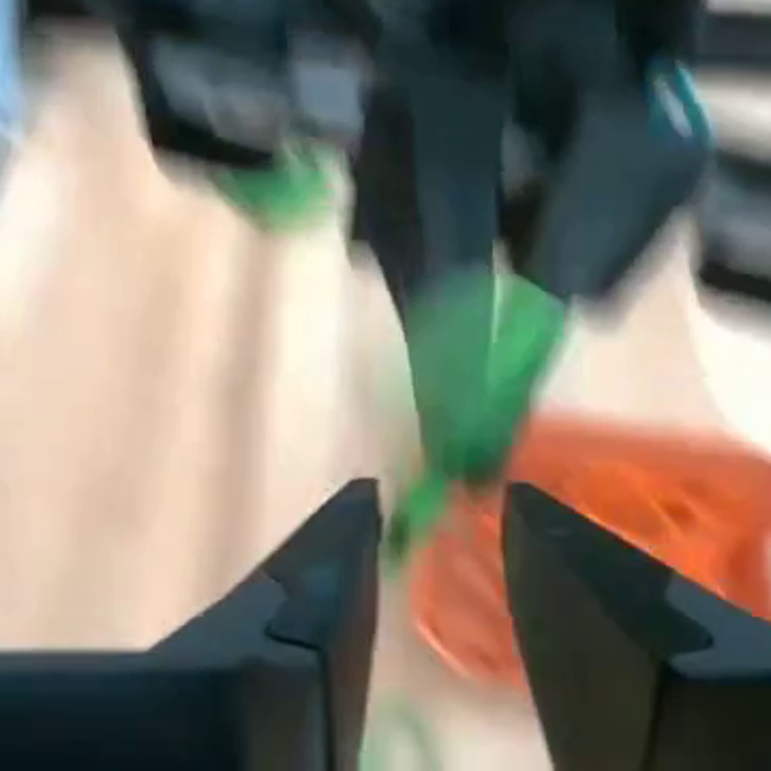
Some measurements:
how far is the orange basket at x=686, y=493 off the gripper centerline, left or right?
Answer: Right by 121 mm
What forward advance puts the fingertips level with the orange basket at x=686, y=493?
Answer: Approximately 169 mm
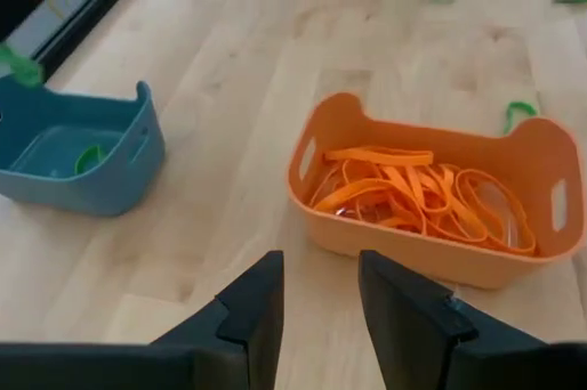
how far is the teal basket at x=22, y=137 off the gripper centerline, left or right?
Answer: Left by 246 mm
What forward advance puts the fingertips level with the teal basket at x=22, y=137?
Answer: Approximately 230 mm
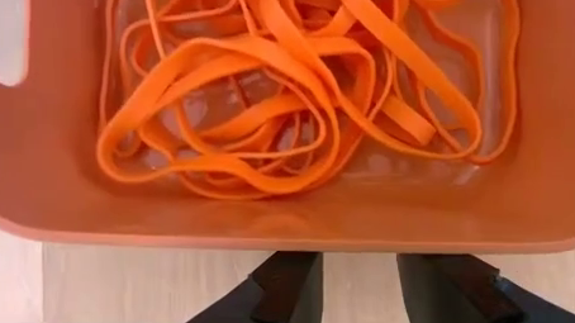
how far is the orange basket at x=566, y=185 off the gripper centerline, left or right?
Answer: Right by 50 mm
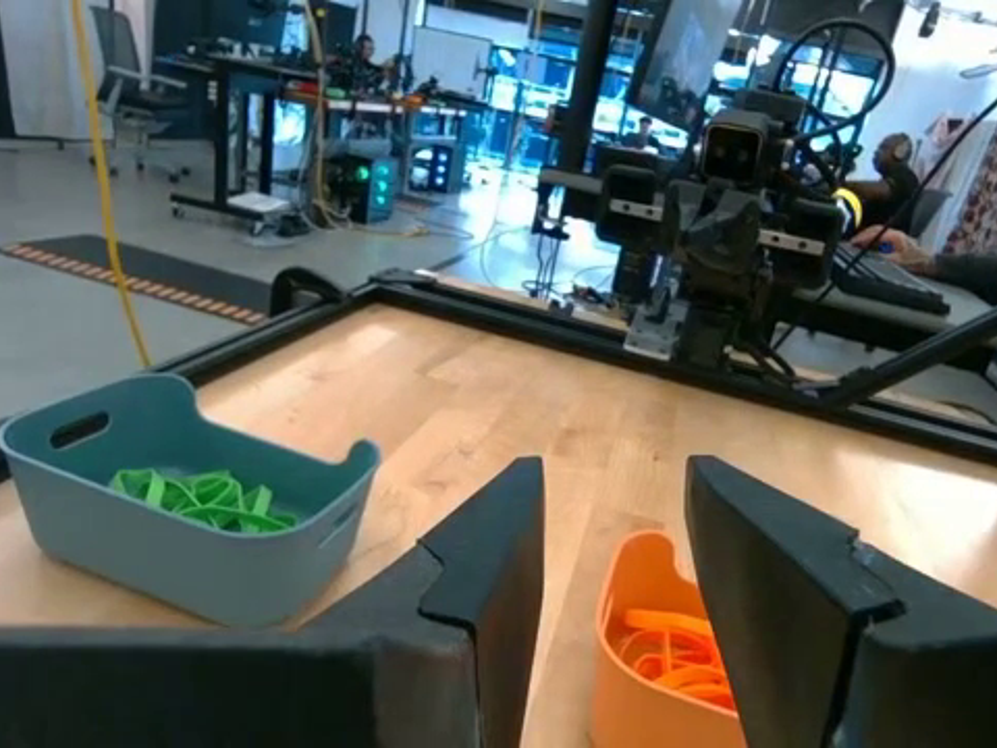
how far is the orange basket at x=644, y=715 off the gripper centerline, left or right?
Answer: Right by 23 mm
